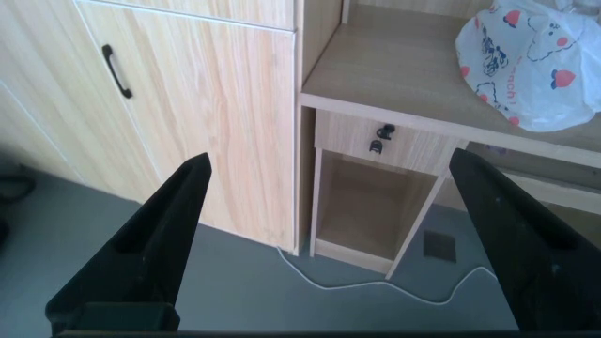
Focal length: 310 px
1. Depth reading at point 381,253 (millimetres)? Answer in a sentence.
Point 381,253 appears at a camera distance of 909 millimetres.
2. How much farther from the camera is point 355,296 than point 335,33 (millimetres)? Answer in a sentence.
The additional distance from the camera to point 355,296, beyond point 335,33, is 267 millimetres.
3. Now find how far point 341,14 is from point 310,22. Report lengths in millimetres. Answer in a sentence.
The distance from point 310,22 to point 341,14 is 239 millimetres.
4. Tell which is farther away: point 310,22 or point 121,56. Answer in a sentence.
Comparing point 310,22 with point 121,56, the object at greater depth is point 121,56.
